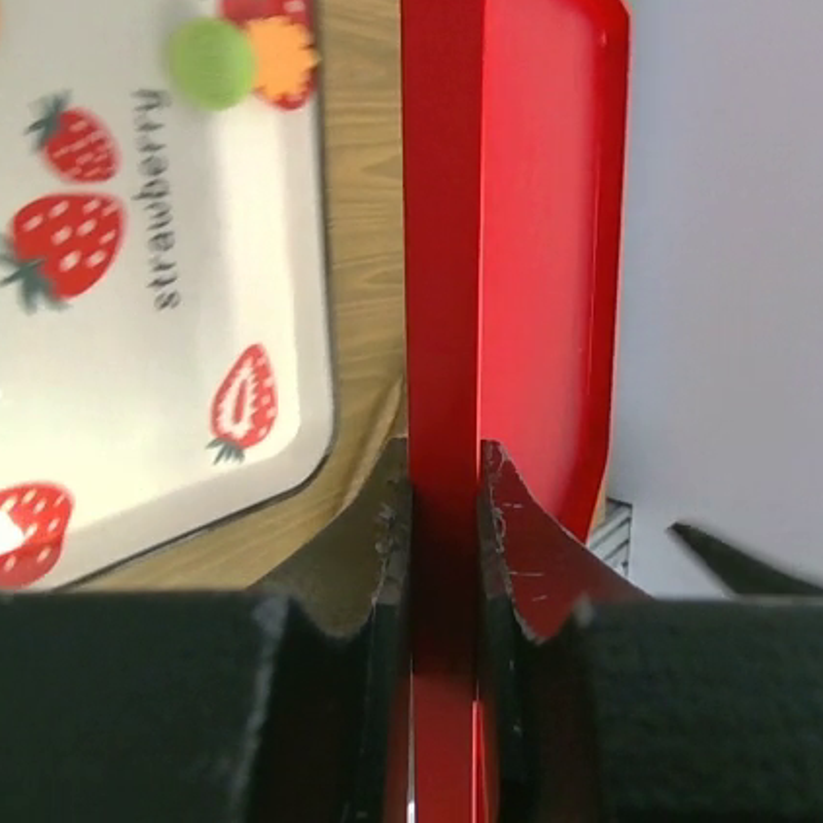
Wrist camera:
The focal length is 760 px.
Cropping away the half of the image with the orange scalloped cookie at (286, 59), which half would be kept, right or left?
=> right
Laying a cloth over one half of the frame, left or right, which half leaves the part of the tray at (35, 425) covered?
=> left
